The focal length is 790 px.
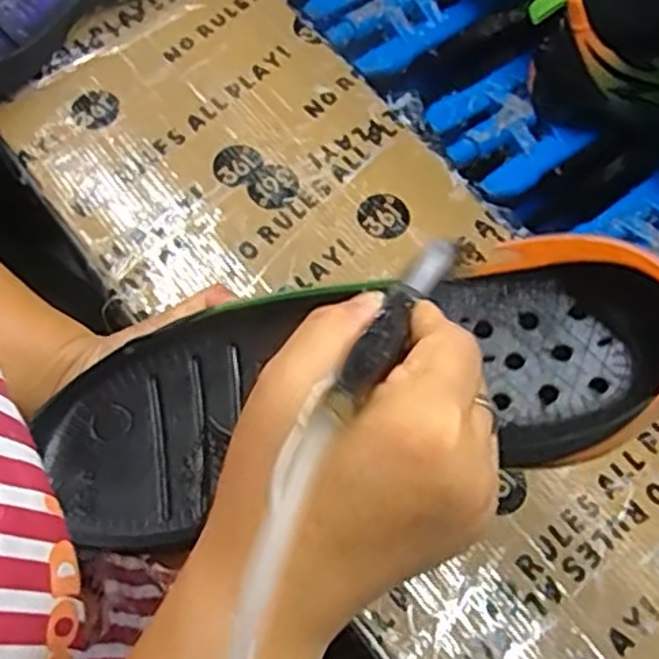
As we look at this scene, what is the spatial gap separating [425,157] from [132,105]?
20.9 centimetres

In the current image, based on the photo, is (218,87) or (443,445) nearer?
(443,445)

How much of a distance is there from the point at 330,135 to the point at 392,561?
1.254ft

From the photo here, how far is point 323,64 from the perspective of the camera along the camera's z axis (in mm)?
576

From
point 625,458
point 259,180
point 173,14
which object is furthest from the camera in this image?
point 173,14

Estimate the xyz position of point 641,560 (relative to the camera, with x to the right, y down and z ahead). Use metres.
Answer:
(0.172, 0.128, 0.457)

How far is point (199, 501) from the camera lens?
34.7cm

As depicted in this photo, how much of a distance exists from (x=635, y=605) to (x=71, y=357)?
0.330m

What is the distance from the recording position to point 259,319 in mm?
365

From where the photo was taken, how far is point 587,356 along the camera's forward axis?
0.335m

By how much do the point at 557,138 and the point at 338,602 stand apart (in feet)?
1.588

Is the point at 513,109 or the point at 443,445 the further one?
the point at 513,109

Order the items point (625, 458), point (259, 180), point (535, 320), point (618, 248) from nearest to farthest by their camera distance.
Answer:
point (618, 248) → point (535, 320) → point (625, 458) → point (259, 180)

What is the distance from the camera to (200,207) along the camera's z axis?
1.711 feet

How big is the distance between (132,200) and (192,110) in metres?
0.083

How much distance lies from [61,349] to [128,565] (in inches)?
5.21

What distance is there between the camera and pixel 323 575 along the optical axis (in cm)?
22.1

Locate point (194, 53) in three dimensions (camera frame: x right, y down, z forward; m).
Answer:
(-0.101, -0.204, 0.572)

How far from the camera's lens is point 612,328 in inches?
13.24

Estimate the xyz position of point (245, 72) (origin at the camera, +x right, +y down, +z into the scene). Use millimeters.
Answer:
(-62, -187, 568)

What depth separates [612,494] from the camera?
469mm

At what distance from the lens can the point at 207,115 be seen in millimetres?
550
